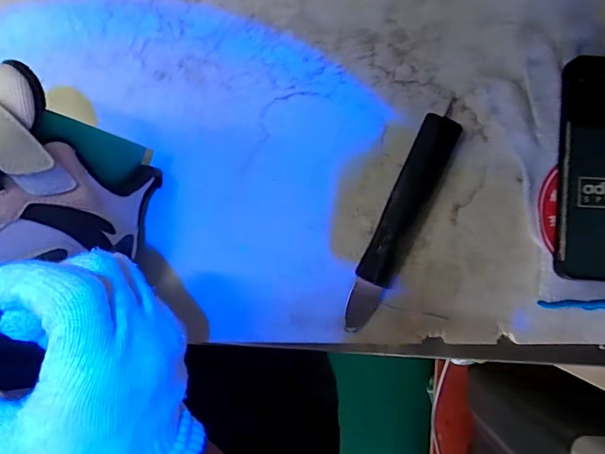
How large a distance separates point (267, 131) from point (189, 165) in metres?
0.061

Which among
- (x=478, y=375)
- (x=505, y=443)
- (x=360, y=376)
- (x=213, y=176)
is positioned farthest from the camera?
(x=360, y=376)

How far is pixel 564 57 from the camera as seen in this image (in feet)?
1.114

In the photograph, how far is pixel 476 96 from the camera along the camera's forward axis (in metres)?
0.340

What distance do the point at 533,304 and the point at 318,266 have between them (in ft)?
0.549

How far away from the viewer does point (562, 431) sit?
0.638 m

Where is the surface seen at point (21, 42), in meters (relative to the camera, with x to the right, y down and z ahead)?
(-0.194, -0.127, 0.321)

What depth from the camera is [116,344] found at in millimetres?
209

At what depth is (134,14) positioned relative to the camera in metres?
0.326

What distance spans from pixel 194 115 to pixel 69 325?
0.184 meters

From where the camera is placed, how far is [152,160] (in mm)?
331

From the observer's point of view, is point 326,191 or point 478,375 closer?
point 326,191

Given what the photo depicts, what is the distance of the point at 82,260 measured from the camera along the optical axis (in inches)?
8.79

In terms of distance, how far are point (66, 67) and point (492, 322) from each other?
1.186ft

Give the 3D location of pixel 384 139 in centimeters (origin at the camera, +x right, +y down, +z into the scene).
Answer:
(6.2, -6.6, 34.2)

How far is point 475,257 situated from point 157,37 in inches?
11.21

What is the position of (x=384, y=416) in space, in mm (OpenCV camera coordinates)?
(191, 440, 1076)

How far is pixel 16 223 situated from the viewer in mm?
233

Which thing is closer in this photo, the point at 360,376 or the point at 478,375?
the point at 478,375

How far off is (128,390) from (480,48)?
1.068 feet

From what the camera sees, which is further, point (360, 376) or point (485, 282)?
point (360, 376)

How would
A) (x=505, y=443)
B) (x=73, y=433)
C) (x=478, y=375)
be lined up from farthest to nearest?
(x=478, y=375), (x=505, y=443), (x=73, y=433)

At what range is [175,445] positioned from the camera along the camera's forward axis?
0.852 ft
